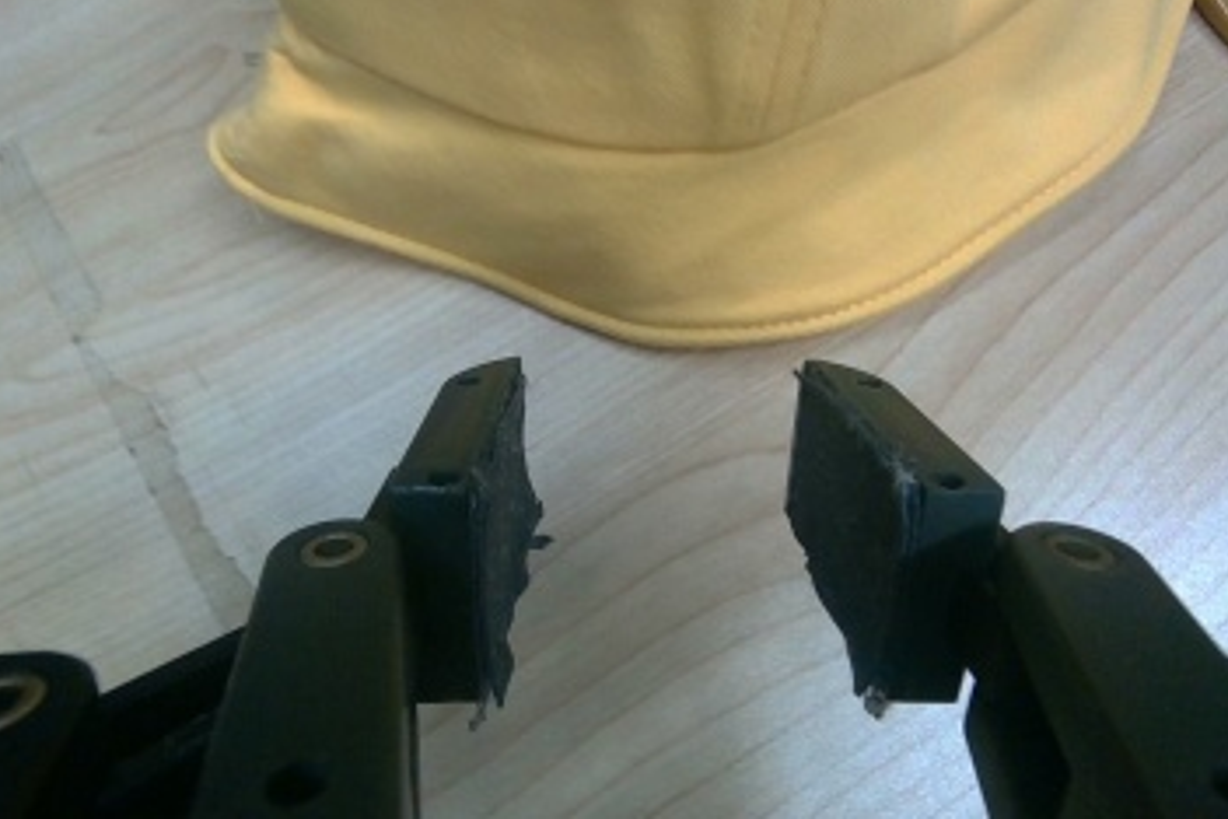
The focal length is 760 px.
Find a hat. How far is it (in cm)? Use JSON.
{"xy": [708, 159], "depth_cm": 13.5}
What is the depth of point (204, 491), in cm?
16.0
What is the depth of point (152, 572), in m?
0.155
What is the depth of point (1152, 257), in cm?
16.3
